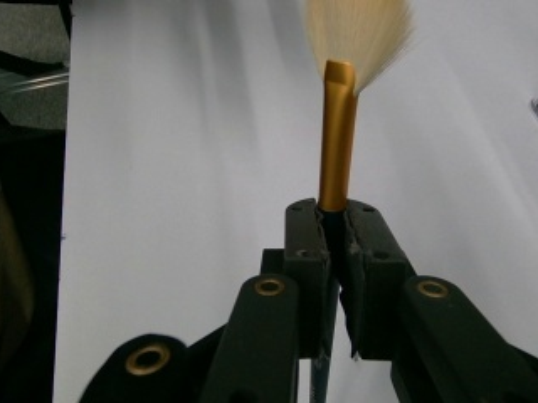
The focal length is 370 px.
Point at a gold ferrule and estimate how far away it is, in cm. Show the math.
Location: (340, 98)
Edges: (334, 211), (341, 63)
Span in pixels = √((341 − 334)² + (211 − 63)²) = 148 px
Actual span ≈ 3.5 cm
Depth = focal length × actual span ÷ span in pixels = 370 × 3.5 ÷ 148 = 8.8 cm
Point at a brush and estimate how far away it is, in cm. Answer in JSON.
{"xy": [360, 29], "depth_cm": 8.3}
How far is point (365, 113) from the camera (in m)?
0.24
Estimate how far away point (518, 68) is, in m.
0.25
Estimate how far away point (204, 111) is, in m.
0.25
